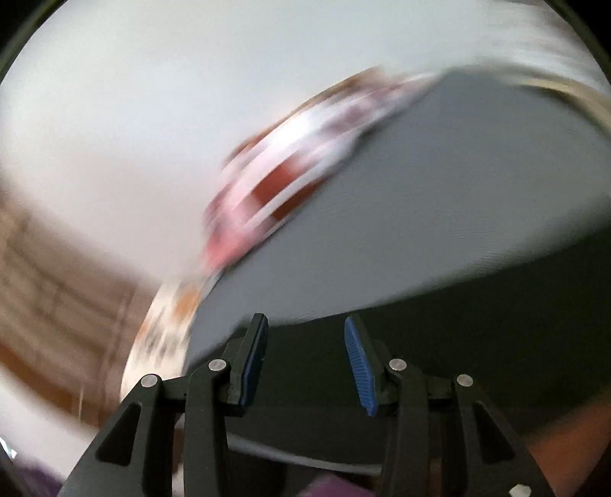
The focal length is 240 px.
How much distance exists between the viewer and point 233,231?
0.604 metres

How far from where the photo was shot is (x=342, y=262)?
330mm

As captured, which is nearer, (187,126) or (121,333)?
(187,126)

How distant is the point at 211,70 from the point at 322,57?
29.8 cm

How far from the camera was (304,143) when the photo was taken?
0.472 metres

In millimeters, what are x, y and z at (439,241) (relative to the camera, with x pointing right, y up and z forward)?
(140, 19, 218)

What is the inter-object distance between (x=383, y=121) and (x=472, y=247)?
0.375 m

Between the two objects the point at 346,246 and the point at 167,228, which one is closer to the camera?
the point at 346,246

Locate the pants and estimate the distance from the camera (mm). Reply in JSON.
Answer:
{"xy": [477, 344], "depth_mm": 143}

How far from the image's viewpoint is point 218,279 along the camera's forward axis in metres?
0.821

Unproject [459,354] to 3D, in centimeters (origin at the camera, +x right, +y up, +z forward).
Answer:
(12.6, -7.7, 15.0)

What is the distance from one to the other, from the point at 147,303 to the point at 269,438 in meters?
1.249

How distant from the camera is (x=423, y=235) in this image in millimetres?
239

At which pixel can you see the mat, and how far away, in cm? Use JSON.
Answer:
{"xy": [438, 190], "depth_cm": 24.5}

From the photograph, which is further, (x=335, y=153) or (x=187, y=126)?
(x=187, y=126)

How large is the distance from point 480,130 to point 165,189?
2.904ft

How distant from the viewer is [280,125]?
0.517 m

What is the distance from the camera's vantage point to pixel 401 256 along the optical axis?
252mm

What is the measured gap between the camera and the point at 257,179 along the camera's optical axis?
522 mm
